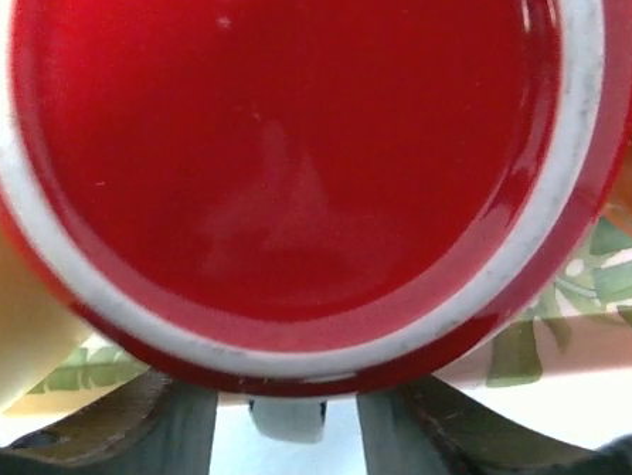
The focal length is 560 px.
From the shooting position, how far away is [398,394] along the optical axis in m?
0.095

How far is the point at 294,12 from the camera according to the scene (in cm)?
7.0

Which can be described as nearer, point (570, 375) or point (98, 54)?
point (98, 54)

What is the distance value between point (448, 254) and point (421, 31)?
2.8cm

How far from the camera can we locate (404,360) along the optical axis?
0.077 metres

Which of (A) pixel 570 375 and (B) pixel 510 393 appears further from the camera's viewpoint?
(B) pixel 510 393

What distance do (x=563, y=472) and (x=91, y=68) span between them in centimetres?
6.9

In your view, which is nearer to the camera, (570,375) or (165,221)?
(165,221)

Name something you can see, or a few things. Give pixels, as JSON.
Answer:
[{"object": "white handle", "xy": [288, 420]}]

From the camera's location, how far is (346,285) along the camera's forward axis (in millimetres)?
75

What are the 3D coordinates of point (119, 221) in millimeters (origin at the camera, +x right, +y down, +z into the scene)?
(-27, -2, 75)

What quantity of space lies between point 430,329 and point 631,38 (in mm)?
43

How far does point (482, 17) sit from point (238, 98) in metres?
0.031

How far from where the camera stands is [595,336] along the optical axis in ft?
0.494

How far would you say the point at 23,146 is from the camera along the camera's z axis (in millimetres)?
70

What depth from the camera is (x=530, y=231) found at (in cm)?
7.3

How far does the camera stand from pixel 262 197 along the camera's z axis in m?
0.074

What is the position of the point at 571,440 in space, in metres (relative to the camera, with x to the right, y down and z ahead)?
(0.078, 0.062, 0.167)
